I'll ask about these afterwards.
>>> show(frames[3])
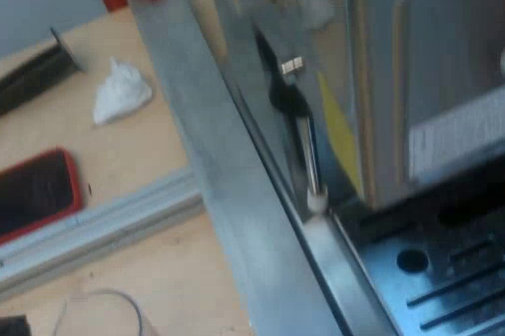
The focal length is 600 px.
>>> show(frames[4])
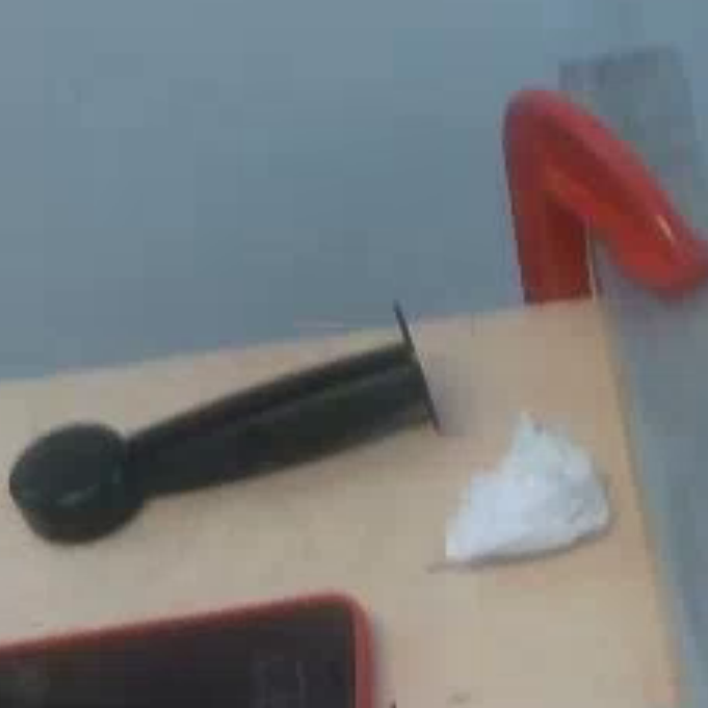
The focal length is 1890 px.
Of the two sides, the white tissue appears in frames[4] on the right.
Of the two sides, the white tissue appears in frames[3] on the left.
